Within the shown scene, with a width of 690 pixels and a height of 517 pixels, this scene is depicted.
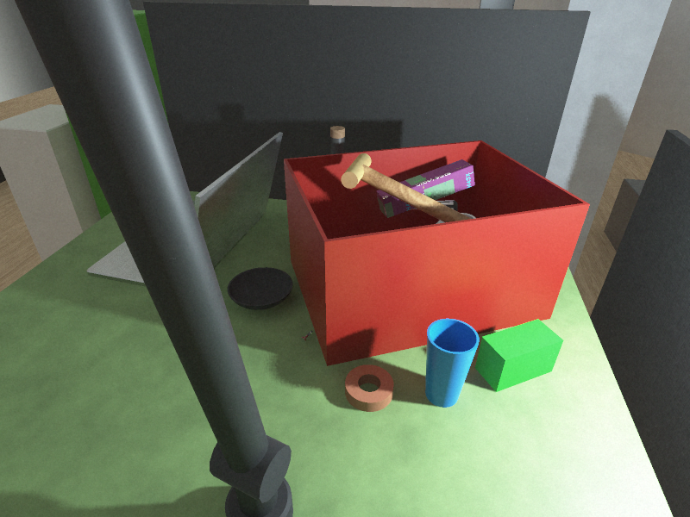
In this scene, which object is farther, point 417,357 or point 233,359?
point 417,357

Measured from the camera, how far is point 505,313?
0.724 m

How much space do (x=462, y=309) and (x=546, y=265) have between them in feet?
0.486

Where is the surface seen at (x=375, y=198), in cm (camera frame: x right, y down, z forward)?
(6.1, -12.0, 88.2)

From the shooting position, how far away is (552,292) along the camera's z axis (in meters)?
0.730

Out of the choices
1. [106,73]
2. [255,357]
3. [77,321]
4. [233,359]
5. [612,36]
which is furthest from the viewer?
[612,36]

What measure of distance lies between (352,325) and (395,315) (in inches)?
2.63

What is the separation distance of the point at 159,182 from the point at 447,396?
0.493 m

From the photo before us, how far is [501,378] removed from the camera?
61.7 centimetres

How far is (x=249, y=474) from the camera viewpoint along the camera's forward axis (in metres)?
0.400

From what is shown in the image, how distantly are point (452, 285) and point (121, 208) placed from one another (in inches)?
20.31

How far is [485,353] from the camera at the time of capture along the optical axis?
637 mm

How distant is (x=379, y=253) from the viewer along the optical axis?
1.916ft

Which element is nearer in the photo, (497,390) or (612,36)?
(497,390)

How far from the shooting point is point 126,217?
224mm

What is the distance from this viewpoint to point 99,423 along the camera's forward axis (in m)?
0.583

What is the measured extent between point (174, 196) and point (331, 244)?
1.097 feet

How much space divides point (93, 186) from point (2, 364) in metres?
1.201

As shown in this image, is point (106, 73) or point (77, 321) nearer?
point (106, 73)

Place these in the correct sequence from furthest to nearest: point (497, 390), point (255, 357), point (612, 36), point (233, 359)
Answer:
point (612, 36), point (255, 357), point (497, 390), point (233, 359)

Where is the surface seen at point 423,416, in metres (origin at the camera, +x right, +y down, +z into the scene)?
(0.107, 0.214, 0.596)

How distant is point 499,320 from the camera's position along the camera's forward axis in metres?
0.729

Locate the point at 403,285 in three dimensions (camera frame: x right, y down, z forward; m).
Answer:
(0.083, 0.039, 0.627)
